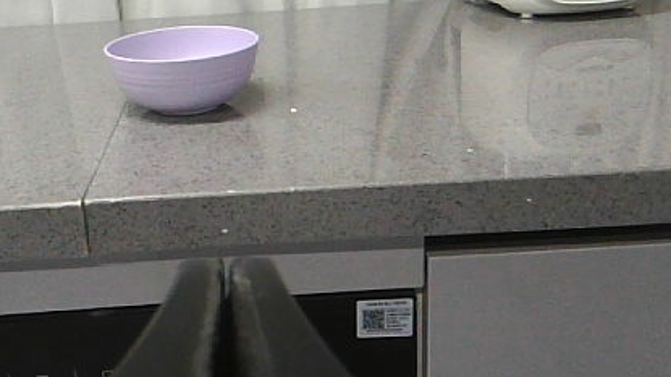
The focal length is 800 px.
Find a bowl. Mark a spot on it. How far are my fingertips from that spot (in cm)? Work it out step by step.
Where the fingertips would meet: pixel (228, 317), depth ≈ 12.0 cm
Bowl: pixel (177, 70), depth ≈ 63.7 cm
Forward = object depth − fingertip depth = 63.7 − 12.0 = 51.7 cm
Right of the fingertips ≈ -4.0 cm
Down from the fingertips ≈ -6.7 cm
Total distance = √(forward² + right² + down²) = √(51.7² + (-4.0)² + (-6.7)²) = 52.3 cm
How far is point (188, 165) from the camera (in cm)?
57.7
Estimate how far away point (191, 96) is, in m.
0.652
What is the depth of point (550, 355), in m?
0.579
